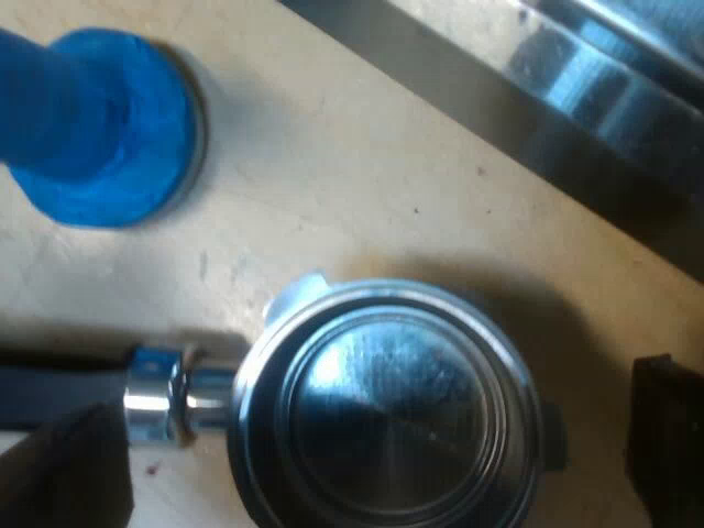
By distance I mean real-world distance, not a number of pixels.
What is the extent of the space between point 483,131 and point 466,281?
0.117 ft

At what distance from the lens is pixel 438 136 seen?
16.4 centimetres

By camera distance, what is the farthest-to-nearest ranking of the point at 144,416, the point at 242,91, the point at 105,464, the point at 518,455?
1. the point at 242,91
2. the point at 144,416
3. the point at 518,455
4. the point at 105,464

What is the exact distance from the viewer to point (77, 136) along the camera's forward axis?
0.473ft

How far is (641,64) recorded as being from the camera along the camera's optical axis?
0.104m

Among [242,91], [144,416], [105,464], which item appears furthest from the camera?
[242,91]

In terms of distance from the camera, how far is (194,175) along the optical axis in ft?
0.570

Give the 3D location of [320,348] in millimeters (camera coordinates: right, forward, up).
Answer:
(-9, 141, -15)

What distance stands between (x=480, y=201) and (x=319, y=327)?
53 millimetres

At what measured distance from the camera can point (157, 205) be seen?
0.167 meters

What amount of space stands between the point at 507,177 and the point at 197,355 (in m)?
0.086

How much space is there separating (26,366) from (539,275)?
121 millimetres

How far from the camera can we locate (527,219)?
16.0cm

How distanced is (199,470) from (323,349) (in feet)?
0.198

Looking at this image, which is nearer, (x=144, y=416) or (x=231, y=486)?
(x=144, y=416)

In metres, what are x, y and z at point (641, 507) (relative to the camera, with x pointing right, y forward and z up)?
(0.064, 0.156, -0.053)

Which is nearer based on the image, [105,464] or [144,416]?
[105,464]

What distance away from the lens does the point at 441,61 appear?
0.128 metres

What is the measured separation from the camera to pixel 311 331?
136 mm

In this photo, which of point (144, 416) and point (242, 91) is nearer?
point (144, 416)

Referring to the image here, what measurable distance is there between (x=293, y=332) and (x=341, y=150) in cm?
5.7

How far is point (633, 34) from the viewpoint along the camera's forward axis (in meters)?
0.104

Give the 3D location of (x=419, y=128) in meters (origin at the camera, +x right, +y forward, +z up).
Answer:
(0.014, 0.165, 0.036)
